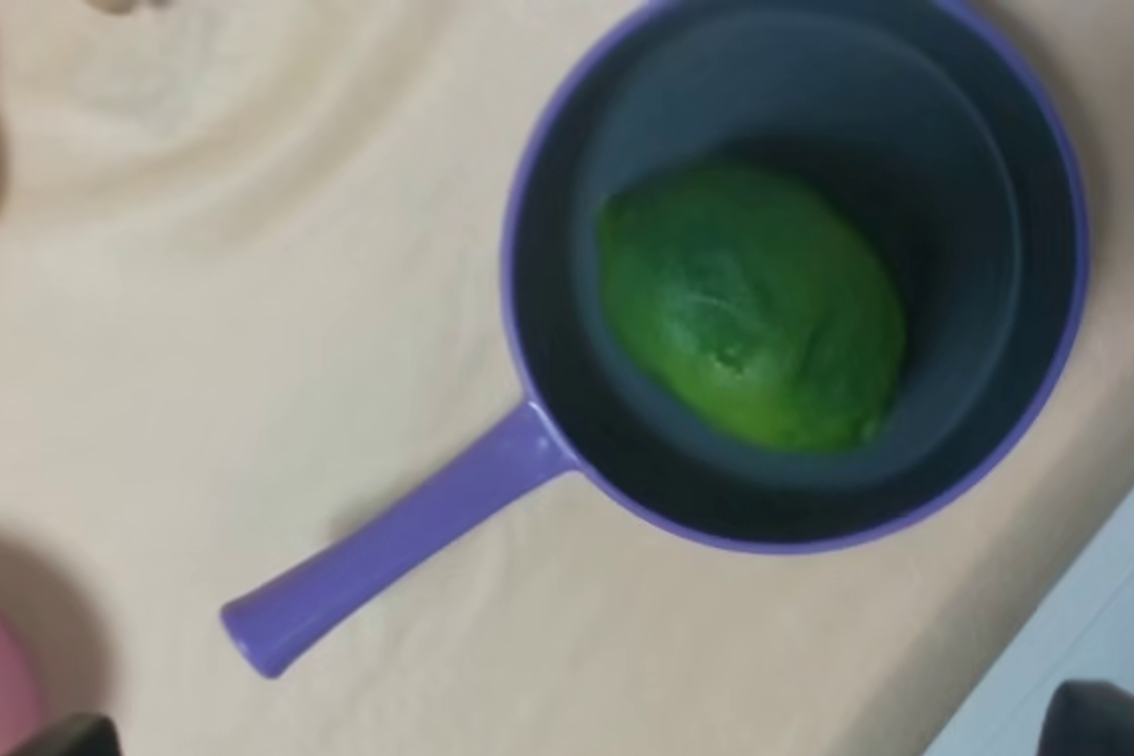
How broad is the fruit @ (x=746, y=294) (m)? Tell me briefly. Maybe 0.056 metres.
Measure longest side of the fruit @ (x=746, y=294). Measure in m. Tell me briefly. 0.089 metres.
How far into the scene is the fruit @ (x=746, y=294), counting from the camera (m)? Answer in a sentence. The depth is 0.276 metres.
